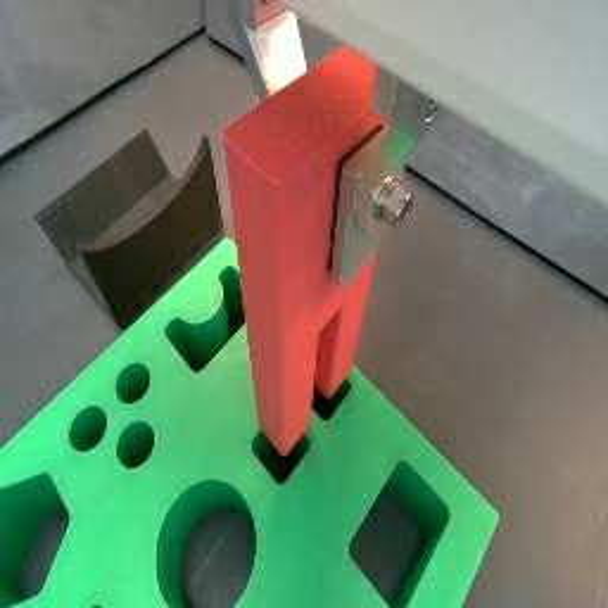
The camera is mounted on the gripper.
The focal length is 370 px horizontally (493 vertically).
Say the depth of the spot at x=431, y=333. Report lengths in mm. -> 312 mm
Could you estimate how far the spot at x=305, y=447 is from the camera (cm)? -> 23.3 cm
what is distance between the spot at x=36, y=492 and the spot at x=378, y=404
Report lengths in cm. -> 21.1 cm
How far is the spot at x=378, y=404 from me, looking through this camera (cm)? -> 23.2 cm
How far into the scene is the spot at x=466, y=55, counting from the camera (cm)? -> 6.3 cm
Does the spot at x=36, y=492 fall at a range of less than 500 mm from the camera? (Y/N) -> Y
